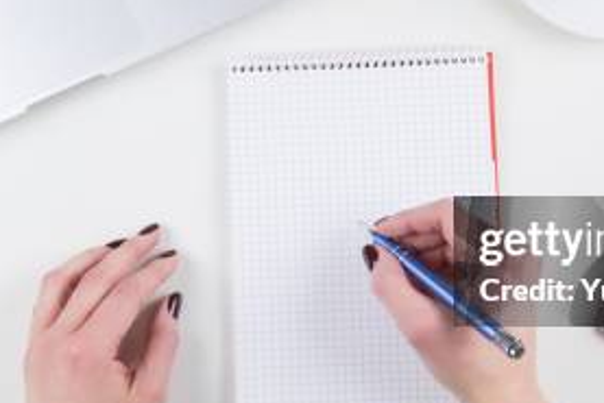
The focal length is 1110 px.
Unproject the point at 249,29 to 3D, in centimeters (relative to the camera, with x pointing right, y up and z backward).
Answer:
(-4, 14, -88)

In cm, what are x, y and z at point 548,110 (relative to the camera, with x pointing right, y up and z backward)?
(20, 7, -87)

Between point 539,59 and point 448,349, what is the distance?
0.24m

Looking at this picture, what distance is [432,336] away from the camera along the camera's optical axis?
823mm

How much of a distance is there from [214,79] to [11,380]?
29cm

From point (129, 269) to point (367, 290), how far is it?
0.61ft

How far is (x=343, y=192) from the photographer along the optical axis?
88 centimetres

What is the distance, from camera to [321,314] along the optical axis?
878 millimetres

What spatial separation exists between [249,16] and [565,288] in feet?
1.07

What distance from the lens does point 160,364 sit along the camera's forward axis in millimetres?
864

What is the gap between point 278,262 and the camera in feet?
2.89

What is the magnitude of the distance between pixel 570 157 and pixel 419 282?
16 centimetres

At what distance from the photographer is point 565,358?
34.2 inches

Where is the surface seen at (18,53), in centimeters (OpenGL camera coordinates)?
(-22, 12, -86)

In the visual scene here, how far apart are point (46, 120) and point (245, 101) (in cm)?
16

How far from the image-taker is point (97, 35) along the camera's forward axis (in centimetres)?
86

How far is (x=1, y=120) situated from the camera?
87 centimetres

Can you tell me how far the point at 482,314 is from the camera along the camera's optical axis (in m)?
0.83
